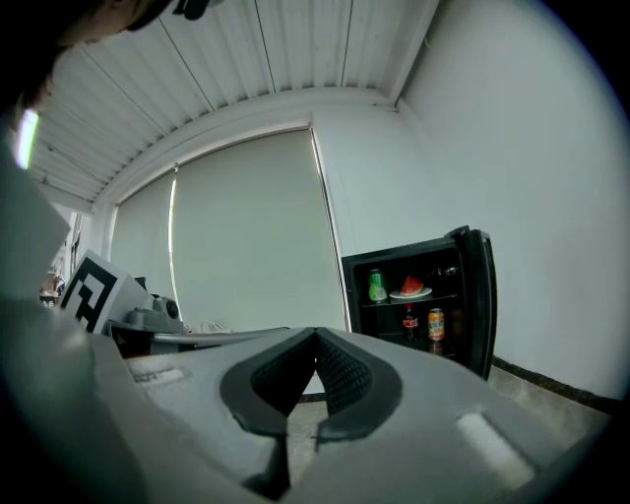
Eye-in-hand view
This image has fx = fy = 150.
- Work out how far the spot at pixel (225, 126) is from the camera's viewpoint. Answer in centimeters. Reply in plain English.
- Measured from the camera, the spot at pixel (225, 126) is 117.3 cm away.
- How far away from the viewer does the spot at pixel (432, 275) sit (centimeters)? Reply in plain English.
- Looking through the camera, the spot at pixel (432, 275) is about 43.3 cm away.
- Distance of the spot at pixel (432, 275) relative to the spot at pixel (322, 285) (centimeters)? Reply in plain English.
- The distance separating the spot at pixel (322, 285) and the spot at pixel (432, 275) is roughly 80.9 cm.
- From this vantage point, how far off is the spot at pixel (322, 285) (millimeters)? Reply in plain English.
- From where the picture was taken, the spot at pixel (322, 285) is about 1140 mm away.
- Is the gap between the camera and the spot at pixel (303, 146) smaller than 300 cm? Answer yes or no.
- yes
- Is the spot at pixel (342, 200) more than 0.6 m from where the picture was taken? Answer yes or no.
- yes
